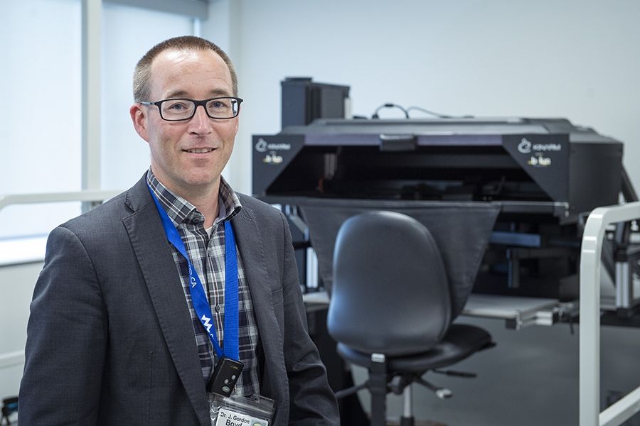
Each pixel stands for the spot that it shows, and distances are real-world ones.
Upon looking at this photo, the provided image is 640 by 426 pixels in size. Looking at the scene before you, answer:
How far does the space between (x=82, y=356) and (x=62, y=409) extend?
76 mm

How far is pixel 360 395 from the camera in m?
4.32

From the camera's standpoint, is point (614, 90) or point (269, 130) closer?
point (614, 90)

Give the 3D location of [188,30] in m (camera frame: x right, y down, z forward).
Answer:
(-0.80, -1.11, 5.21)

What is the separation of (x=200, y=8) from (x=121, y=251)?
414 cm

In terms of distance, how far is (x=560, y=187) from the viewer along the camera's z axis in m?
2.67

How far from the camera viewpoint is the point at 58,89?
4453 mm

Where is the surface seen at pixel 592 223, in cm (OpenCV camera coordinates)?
(70, 3, 220)

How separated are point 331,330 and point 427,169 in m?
0.86

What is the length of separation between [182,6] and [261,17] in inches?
18.5

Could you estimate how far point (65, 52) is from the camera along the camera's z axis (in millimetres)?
4484

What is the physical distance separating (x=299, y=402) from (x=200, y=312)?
262mm

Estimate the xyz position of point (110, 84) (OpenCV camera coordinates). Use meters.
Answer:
(-1.16, -0.72, 4.76)

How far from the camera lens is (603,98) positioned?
381 centimetres

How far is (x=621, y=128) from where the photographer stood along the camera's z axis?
377 centimetres

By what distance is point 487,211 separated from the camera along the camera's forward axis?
2658mm

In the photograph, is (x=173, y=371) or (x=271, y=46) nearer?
(x=173, y=371)

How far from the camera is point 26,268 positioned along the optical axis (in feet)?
13.4

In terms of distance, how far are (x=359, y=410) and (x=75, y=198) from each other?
5.05 feet

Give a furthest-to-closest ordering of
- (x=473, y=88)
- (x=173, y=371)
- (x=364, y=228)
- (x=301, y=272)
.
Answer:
1. (x=473, y=88)
2. (x=301, y=272)
3. (x=364, y=228)
4. (x=173, y=371)

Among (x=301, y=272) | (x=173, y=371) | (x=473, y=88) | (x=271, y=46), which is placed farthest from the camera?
(x=271, y=46)

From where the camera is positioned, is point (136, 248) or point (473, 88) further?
point (473, 88)

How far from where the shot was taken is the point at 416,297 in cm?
270
